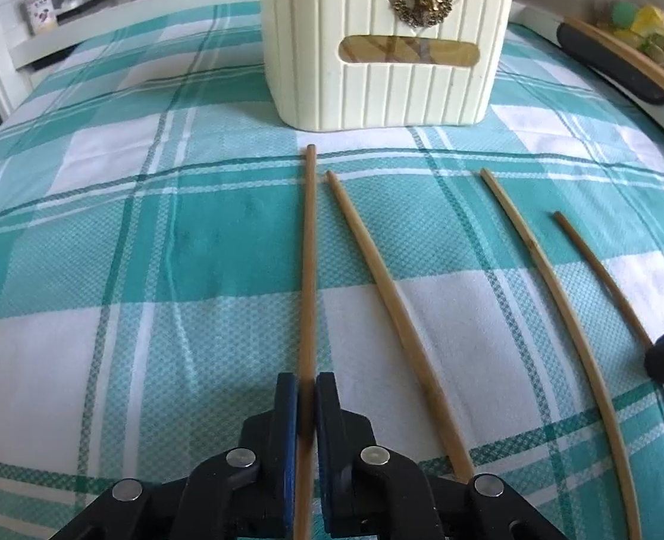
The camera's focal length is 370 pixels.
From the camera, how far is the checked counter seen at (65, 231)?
17.0 cm
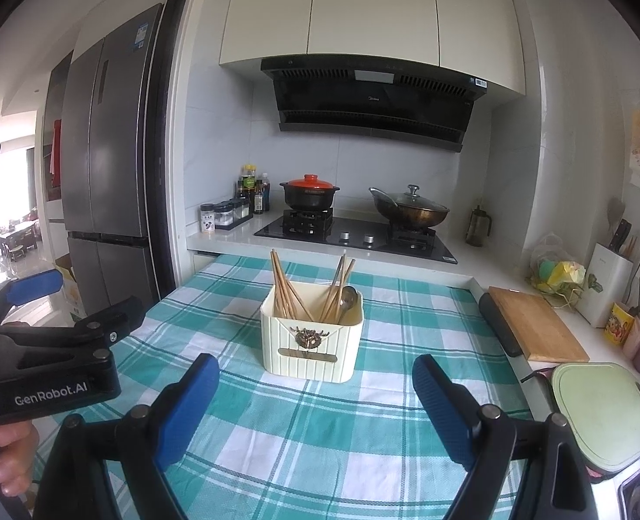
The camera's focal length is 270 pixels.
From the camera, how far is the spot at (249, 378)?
42.0 cm
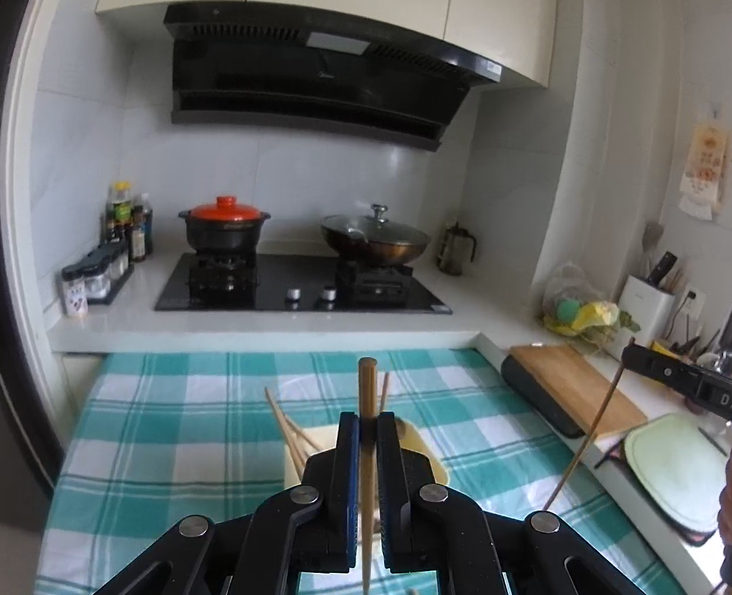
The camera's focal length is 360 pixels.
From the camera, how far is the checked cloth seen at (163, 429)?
48.0 cm
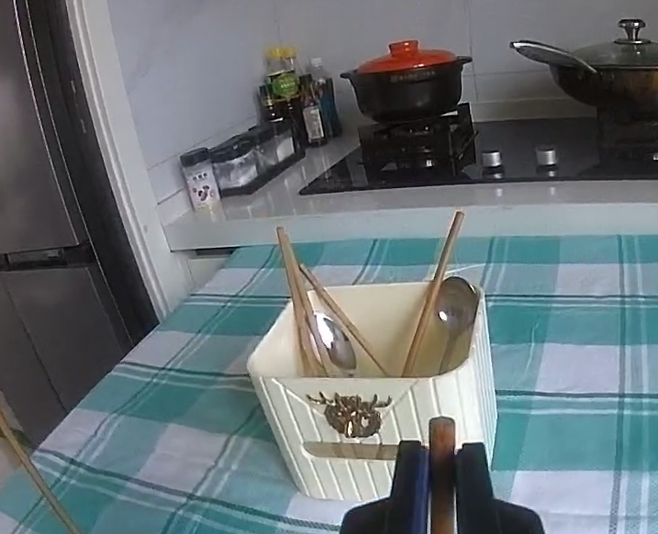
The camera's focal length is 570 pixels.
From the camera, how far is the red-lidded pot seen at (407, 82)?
97.0 cm
